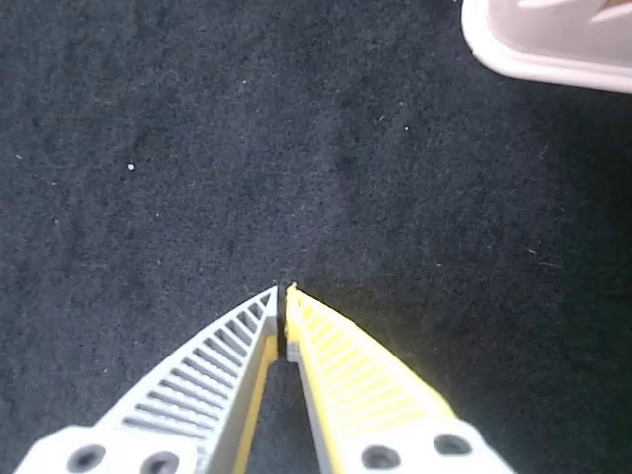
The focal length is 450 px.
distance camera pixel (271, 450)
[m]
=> Close to 0.135 m.
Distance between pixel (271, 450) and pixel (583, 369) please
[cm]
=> ~9.2 cm
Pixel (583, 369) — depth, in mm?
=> That's 125 mm.
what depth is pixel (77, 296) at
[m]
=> Around 0.147 m.
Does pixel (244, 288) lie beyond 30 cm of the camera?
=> No
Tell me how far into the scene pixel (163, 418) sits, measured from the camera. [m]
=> Somewhere near 0.083 m.
